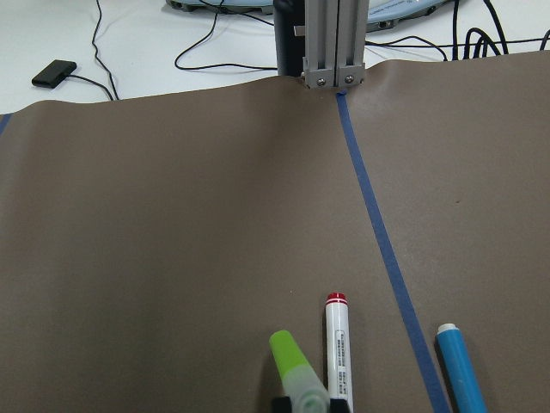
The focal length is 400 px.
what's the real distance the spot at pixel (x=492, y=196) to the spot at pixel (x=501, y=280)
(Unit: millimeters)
around 85 millimeters
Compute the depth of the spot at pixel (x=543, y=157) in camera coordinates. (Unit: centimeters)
around 37.4 centimeters
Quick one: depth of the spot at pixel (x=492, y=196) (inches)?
around 13.8 inches
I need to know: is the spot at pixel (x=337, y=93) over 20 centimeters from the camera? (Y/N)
Y
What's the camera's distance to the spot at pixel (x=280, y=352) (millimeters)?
around 217 millimeters
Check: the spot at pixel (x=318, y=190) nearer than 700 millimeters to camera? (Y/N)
Y
